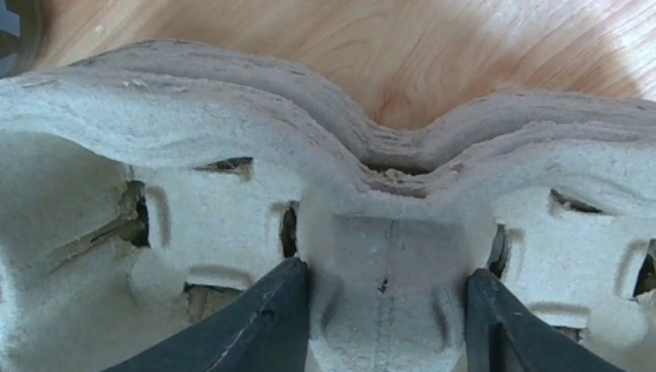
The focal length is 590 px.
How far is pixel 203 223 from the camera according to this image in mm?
189

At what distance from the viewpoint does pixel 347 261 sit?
5.33 inches

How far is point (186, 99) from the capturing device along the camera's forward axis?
12.5 cm

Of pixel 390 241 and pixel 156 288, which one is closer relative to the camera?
pixel 390 241

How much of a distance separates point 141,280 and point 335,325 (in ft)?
0.273

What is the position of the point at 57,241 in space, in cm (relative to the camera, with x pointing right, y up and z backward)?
(-7.1, -1.5, -16.8)

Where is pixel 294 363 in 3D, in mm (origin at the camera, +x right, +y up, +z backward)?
(-6, -36, -122)

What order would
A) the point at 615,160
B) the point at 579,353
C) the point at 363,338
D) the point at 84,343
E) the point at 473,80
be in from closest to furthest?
the point at 579,353
the point at 615,160
the point at 363,338
the point at 84,343
the point at 473,80

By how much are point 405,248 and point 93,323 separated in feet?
0.331

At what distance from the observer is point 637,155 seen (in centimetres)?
11.6

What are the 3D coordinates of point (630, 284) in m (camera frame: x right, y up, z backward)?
(0.091, -0.030, -0.166)

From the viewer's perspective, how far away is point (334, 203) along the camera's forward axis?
132mm

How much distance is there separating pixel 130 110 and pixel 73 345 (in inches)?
3.25

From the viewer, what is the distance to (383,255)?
13.4cm

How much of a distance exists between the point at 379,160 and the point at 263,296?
0.188 ft

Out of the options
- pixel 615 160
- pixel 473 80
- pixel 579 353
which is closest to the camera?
pixel 579 353

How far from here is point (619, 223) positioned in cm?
16.1

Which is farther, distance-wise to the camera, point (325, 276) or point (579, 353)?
point (325, 276)

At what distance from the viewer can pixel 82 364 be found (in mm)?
176

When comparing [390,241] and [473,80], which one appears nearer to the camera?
[390,241]

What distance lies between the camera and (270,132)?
0.410 ft

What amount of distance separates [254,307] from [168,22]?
0.491 ft

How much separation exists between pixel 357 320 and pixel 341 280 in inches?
0.40
